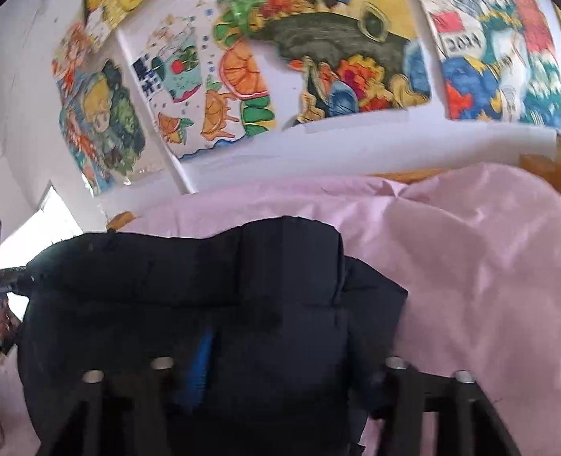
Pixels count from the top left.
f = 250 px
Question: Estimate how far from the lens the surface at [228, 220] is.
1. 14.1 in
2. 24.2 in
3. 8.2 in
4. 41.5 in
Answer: 1

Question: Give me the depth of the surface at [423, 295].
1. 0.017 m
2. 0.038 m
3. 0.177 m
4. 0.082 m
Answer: 3

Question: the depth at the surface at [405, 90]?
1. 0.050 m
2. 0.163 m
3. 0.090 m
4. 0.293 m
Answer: 4

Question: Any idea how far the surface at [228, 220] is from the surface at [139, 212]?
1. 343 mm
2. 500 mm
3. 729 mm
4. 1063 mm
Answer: 2

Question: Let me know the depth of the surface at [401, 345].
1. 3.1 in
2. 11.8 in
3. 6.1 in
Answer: 3

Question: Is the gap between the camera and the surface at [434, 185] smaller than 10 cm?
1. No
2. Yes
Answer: 1

